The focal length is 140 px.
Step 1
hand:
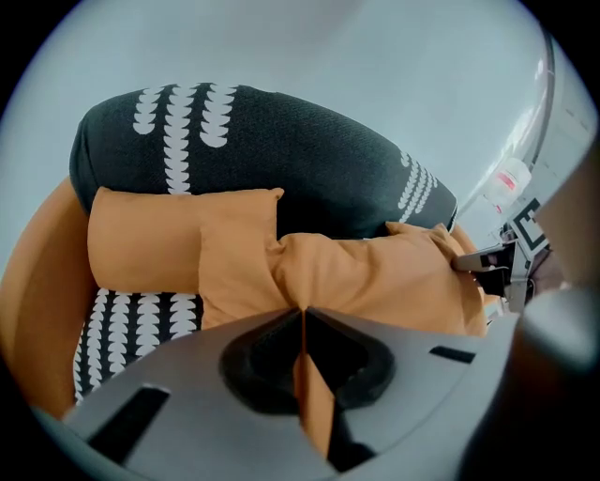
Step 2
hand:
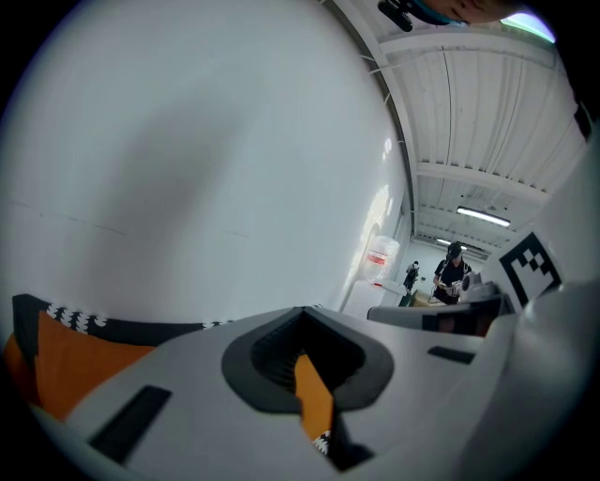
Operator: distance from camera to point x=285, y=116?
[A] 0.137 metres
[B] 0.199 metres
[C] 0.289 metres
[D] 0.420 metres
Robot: [D]
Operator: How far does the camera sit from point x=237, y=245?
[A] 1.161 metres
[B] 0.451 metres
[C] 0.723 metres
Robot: [B]
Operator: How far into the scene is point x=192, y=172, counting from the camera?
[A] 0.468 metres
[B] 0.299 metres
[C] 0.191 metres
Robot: [B]
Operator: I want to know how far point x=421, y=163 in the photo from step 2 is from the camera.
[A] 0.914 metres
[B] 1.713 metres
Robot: [B]
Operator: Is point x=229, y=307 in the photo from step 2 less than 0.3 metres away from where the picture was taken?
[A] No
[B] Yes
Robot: [A]
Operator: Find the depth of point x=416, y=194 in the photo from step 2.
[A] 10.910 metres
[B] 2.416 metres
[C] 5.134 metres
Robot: [B]
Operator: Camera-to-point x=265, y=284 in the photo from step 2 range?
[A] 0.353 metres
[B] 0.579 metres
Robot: [B]
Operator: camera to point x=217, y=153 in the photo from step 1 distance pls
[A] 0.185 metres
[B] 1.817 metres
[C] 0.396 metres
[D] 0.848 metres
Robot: [A]
